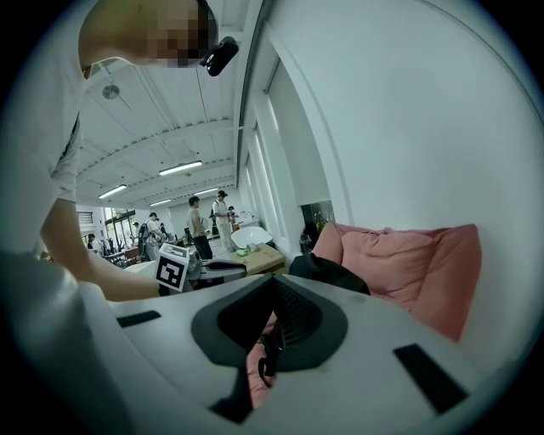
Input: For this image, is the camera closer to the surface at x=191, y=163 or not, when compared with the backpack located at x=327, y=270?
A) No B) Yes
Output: A
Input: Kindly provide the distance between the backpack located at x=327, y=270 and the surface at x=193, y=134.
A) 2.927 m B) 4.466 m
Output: A
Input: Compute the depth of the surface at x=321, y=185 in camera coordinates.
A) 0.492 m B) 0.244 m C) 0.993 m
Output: C
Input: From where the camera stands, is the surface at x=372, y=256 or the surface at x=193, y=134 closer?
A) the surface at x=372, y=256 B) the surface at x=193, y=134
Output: A
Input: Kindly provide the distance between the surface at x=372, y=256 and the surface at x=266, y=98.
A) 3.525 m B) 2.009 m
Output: B
